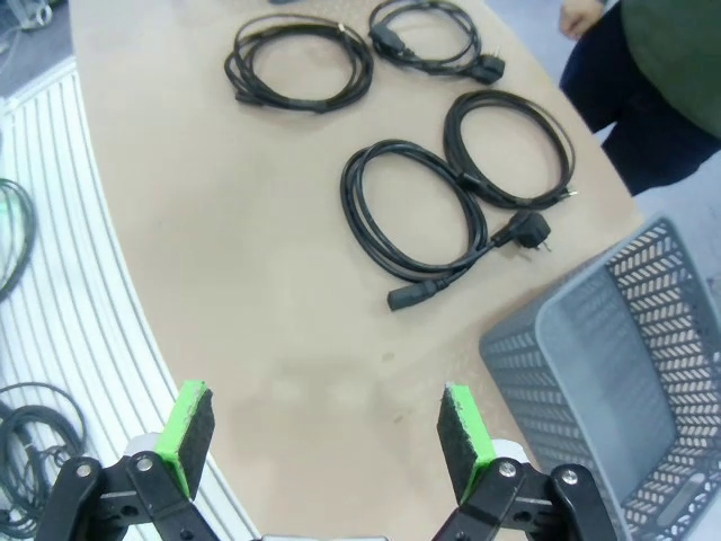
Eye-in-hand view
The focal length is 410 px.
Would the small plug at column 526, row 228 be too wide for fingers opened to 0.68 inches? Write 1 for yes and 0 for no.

1

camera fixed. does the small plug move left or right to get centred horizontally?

left

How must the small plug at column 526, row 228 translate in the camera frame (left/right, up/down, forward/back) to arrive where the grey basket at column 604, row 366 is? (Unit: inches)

right by 4.3 inches, down by 6.0 inches, forward by 0.3 inches

